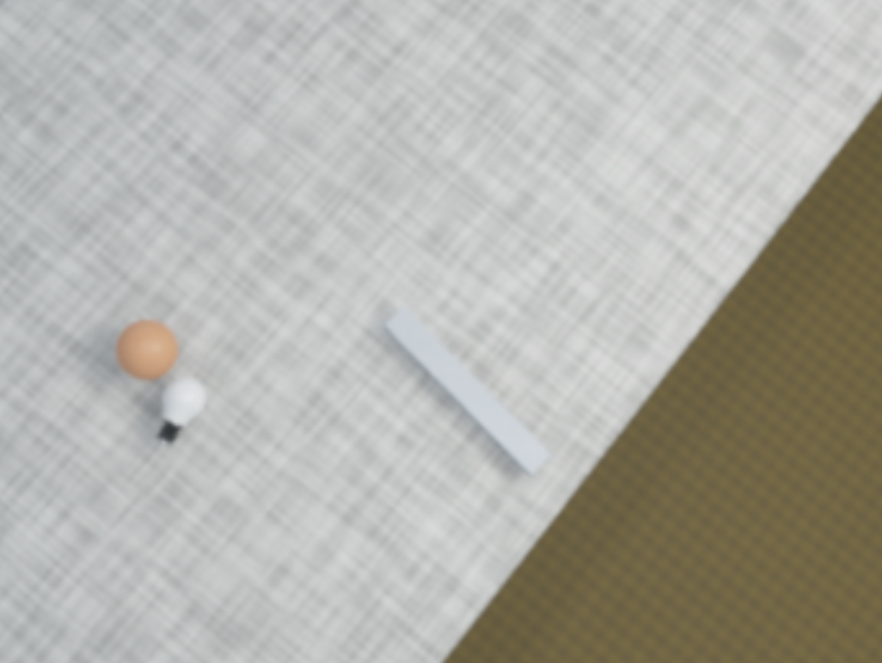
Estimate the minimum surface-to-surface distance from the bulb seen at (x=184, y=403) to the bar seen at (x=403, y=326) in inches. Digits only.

4.7

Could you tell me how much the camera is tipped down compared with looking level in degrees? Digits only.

77

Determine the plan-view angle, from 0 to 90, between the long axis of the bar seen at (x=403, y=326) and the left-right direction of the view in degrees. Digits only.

46

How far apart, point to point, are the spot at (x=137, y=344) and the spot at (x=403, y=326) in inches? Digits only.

6.5

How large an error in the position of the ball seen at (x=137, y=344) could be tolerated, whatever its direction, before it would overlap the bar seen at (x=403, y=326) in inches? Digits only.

5.1

